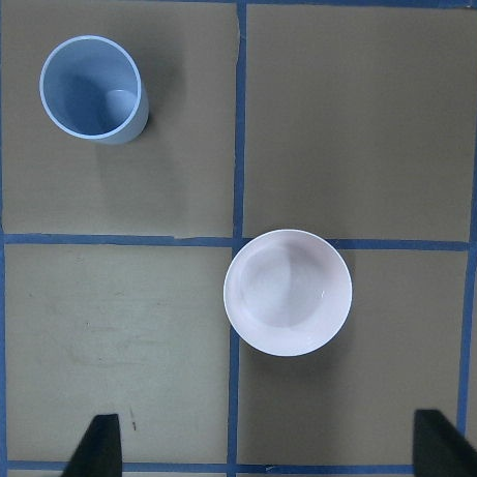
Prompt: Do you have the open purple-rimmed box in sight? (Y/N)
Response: N

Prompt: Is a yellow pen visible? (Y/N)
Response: N

Prompt: left or right of the gripper, the pale pink bowl @ column 288, row 292? Reply in plain English.
Response: That's right.

